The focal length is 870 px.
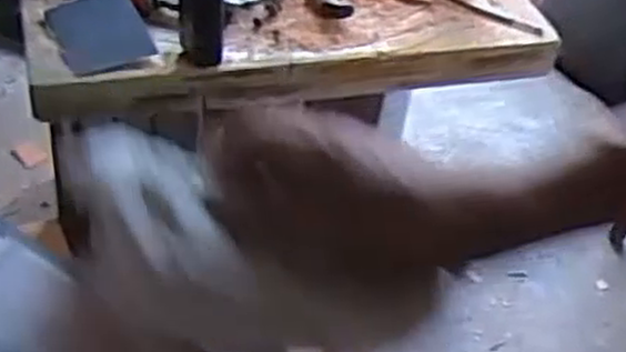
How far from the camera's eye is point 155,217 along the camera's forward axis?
0.343m

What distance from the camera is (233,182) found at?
35.6cm

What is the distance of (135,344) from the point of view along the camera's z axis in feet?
1.142

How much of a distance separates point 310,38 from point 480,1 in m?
0.245

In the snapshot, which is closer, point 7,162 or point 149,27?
point 149,27

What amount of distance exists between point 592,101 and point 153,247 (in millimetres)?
1533

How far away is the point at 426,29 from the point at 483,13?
84 mm

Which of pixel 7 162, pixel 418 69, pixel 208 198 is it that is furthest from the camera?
pixel 7 162

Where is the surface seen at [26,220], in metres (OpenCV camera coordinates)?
(-0.453, 0.070, 1.364)

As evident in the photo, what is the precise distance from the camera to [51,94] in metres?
0.854

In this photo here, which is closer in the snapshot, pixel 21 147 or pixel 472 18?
pixel 472 18

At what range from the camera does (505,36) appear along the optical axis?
103.7 cm

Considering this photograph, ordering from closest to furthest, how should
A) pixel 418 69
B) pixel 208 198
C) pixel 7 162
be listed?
pixel 208 198
pixel 418 69
pixel 7 162

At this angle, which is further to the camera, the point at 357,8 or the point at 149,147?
the point at 357,8

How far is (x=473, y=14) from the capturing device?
1.049 meters

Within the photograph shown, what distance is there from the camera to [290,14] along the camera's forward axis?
99.0 centimetres

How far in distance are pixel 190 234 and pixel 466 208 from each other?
0.107 metres

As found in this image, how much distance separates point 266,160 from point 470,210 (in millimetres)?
86

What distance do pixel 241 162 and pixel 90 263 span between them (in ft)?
0.269

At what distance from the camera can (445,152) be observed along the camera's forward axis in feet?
5.564

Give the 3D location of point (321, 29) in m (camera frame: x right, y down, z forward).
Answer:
(0.009, -0.163, 0.978)

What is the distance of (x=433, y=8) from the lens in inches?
41.46

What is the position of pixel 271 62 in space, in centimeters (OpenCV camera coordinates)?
(-4.4, -12.0, 93.1)
